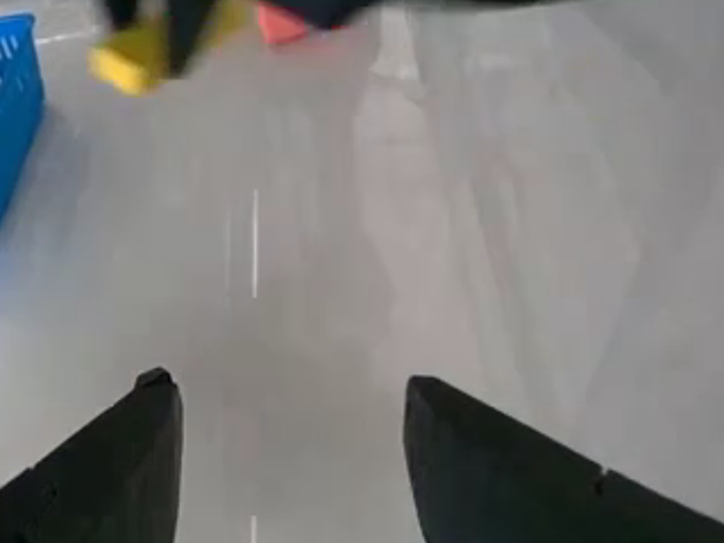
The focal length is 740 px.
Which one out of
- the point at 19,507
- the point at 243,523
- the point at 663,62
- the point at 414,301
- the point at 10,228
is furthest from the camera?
the point at 663,62

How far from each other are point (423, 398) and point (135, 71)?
0.23 meters

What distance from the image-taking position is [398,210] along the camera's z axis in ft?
1.30

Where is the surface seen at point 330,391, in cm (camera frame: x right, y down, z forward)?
(-1.5, 5.4, 33.3)

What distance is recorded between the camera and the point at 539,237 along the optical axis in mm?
382

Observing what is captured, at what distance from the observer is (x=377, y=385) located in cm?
33.5

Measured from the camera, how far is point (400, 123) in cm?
43.8

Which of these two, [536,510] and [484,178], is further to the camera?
[484,178]

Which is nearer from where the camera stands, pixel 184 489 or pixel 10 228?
pixel 184 489

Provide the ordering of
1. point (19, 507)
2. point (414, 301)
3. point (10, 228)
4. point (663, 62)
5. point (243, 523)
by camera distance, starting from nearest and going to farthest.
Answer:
point (19, 507)
point (243, 523)
point (414, 301)
point (10, 228)
point (663, 62)

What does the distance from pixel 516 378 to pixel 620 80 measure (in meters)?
0.21

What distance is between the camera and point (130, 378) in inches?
13.41

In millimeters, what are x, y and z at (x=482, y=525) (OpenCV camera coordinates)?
(13, 28, 84)

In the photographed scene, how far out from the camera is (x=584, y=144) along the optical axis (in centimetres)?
41.9

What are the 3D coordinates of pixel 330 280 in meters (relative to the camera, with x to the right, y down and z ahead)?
(-0.017, 0.005, 0.371)

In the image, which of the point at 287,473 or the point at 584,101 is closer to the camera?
the point at 287,473

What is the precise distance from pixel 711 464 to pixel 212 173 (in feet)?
0.92

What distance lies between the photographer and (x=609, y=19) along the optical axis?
1.584ft

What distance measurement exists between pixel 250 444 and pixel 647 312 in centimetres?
18.6

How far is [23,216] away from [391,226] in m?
0.21

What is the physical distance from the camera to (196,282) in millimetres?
374

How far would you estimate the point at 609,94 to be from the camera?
0.44 metres

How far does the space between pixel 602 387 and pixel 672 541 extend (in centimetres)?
27.6
